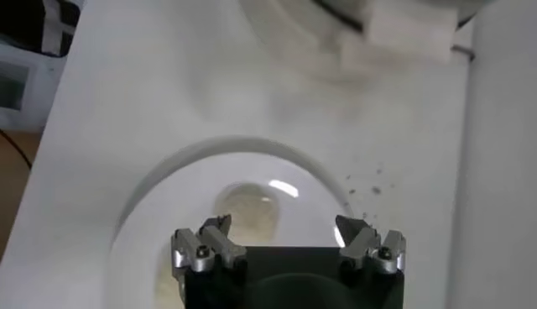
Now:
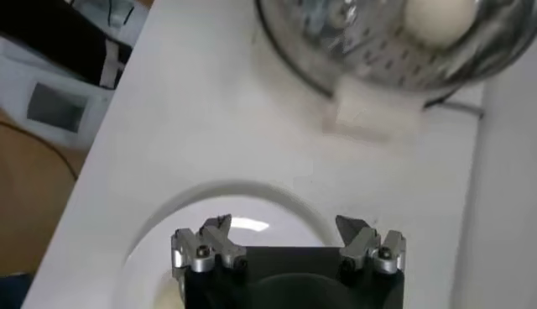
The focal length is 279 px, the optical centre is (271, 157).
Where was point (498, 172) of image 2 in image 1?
[491, 113]
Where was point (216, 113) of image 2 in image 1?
[203, 63]
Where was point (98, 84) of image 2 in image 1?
[40, 50]
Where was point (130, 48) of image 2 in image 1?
[77, 8]
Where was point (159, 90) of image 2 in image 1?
[132, 37]
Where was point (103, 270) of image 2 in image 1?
[90, 252]
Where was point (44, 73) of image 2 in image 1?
out of view
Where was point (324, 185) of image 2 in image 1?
[327, 137]
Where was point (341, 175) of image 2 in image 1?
[344, 125]
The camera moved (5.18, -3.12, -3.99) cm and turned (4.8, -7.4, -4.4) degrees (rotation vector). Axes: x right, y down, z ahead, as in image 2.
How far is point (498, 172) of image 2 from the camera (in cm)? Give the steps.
In image 1: (491, 113)
Lens distortion: small
With the camera's turn undone = (491, 113) rotated by (-4.8, 7.4, 4.4) degrees = (557, 153)
Parallax in x = 557 - 498 = 59 px
Pixels from centre = 557 - 271 = 286 px
Depth = (focal length * move right - pixels from centre * move ahead) / parallax = (279 * 5.18 - 286 * (-3.99)) / 59 = (1445.22 - (-1141.14)) / 59 = 2586.36 / 59 = 43.8 cm
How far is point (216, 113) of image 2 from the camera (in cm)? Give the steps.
In image 1: (203, 63)
Lens distortion: small
With the camera's turn undone = (203, 63) rotated by (-4.8, 7.4, 4.4) degrees = (248, 87)
Parallax in x = 248 - 216 = 32 px
Pixels from centre = 248 - 271 = -23 px
Depth = (focal length * move right - pixels from centre * move ahead) / parallax = (279 * 5.18 - (-23) * (-3.99)) / 32 = (1445.22 - 91.77) / 32 = 1353.45 / 32 = 42.3 cm
